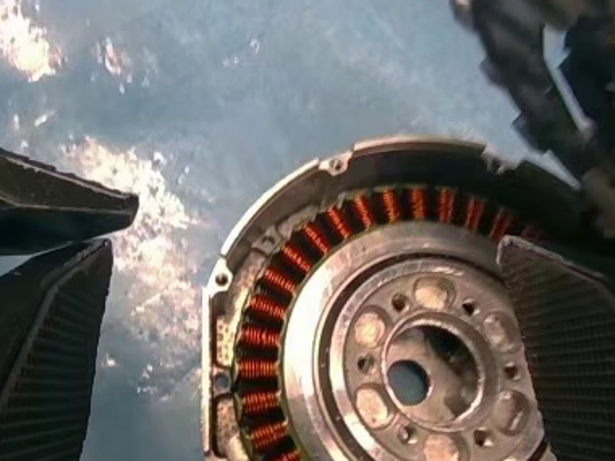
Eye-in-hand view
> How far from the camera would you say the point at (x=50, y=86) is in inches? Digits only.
6.7
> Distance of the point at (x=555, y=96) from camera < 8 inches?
yes
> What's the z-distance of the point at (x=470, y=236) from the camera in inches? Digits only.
5.5
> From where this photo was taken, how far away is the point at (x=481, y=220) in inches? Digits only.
5.6
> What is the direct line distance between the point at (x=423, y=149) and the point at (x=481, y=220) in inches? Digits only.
0.8
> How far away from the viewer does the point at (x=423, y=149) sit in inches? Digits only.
5.5
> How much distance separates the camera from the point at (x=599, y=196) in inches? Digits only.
5.1
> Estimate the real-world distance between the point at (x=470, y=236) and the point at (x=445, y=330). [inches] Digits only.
0.8
